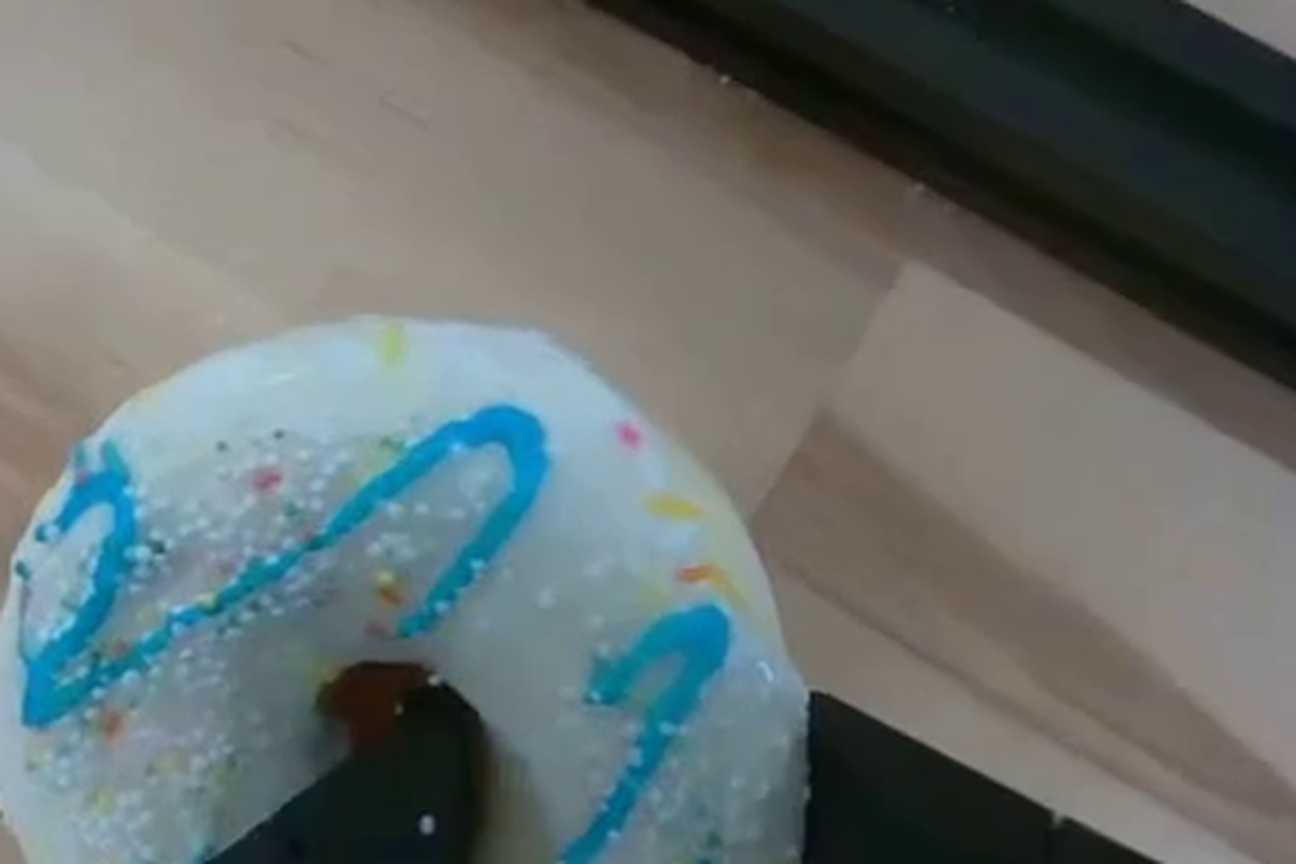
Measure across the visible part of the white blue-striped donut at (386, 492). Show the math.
Actual span ≈ 7.6 cm
Edge pixels: (37, 514), (794, 855)
Span in the image = sqrt((794 - 37)^2 + (855 - 514)^2) = 830 px
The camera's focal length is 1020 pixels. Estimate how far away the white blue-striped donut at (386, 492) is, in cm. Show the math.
Depth = focal length * actual span / span in the image = 1020 * 7.6 / 830 = 9.3 cm
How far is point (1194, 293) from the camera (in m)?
0.110
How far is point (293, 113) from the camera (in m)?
0.122
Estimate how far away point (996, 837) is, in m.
0.072
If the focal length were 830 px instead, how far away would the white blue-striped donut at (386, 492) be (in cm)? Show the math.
Depth = focal length * actual span / span in the image = 830 * 7.6 / 830 = 7.6 cm
